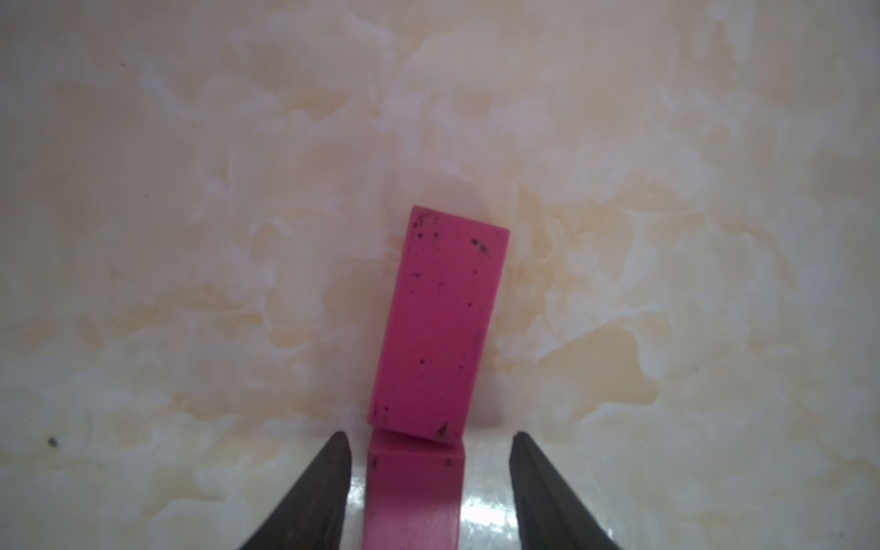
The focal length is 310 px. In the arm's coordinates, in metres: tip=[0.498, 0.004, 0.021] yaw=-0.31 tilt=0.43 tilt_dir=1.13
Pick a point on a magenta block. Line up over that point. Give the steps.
Magenta block: at (413, 494)
Where the gripper would land: (431, 447)
Offset right in the image ≈ -0.005 m
Offset up in the image ≈ -0.003 m
Image right, in the arm's axes = (cos(yaw), sin(yaw)) = (cos(-0.31), sin(-0.31)) = (0.952, -0.305)
Image up, in the arm's axes = (-sin(yaw), cos(yaw)) = (0.305, 0.952)
Move = offset right · image right + offset up · image up = -0.005 · (0.952, -0.305) + (-0.003) · (0.305, 0.952) = (-0.006, -0.001) m
New position = tip + move = (0.498, 0.004) + (-0.006, -0.001) = (0.492, 0.003) m
Length of the move = √((-0.006)² + (-0.001)²) = 0.006 m
Lined up before the move (within 0.02 m)? 0.006 < 0.02, so yes
